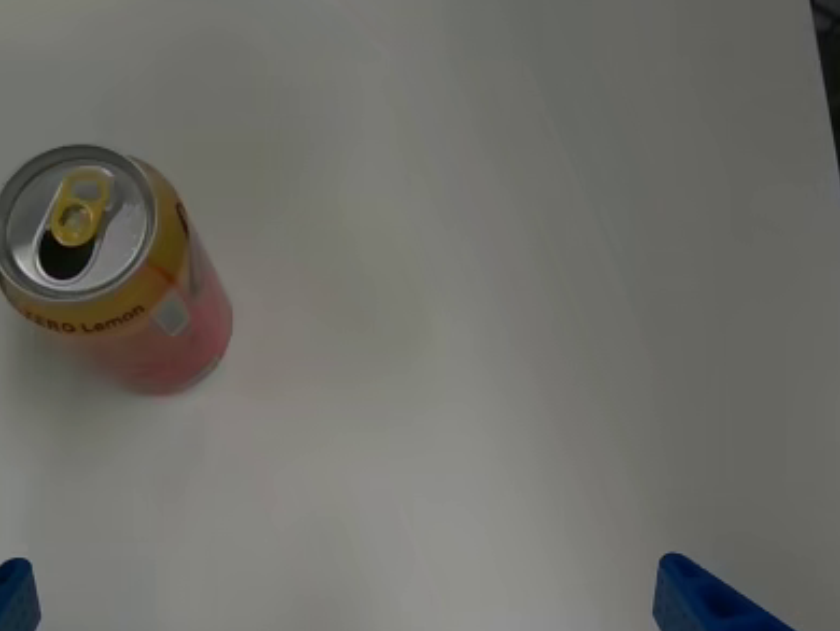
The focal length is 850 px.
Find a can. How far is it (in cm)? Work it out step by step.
Location: (117, 261)
Edge pixels: (64, 341), (171, 187)
Apparent span = √((171 - 64)² + (341 - 187)²) = 188 px
Physical span ≈ 6.1 cm
Depth = focal length × physical span / apparent span = 850 × 6.1 / 188 = 27.6 cm
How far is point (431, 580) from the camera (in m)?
0.36
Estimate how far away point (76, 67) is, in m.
0.43
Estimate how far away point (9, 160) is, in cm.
41.3
